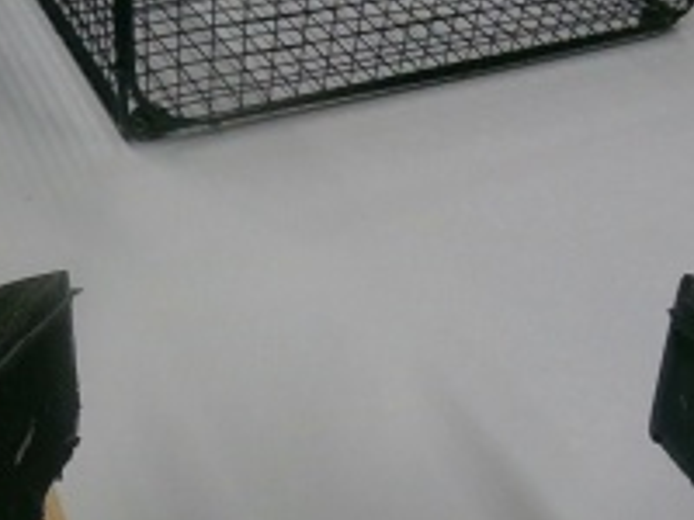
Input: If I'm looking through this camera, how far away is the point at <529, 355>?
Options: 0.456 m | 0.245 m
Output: 0.245 m
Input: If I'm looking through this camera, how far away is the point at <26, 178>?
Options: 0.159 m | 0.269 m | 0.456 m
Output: 0.269 m
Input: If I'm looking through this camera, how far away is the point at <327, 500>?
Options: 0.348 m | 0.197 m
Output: 0.197 m
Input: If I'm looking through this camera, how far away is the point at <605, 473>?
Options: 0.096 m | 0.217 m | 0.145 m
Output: 0.217 m
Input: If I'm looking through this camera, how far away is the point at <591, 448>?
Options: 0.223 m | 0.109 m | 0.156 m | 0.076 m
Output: 0.223 m
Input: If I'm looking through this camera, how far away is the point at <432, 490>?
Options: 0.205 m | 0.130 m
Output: 0.205 m
